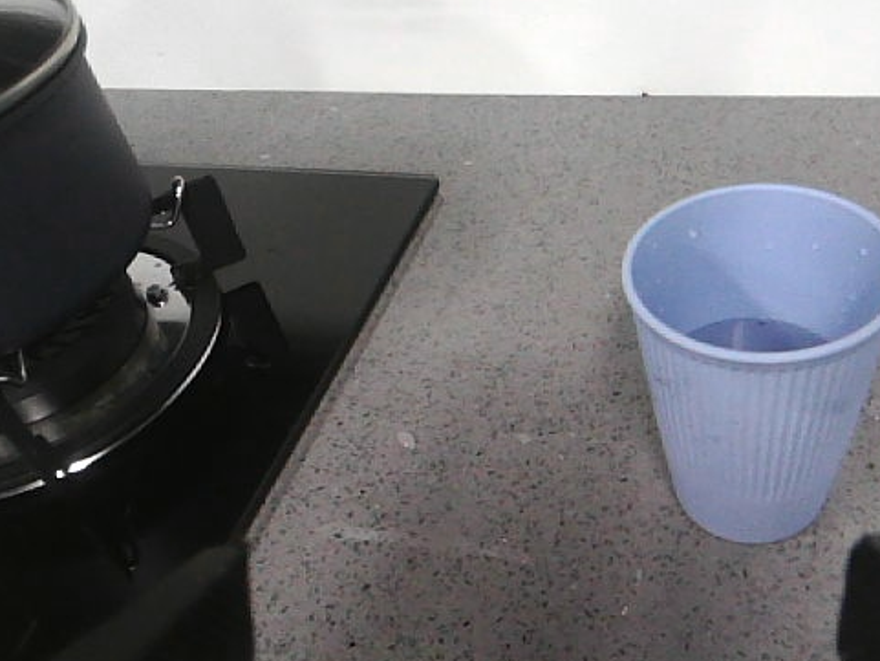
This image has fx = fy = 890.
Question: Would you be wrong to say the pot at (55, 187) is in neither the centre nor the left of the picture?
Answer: yes

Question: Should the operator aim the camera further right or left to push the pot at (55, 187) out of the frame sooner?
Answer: right

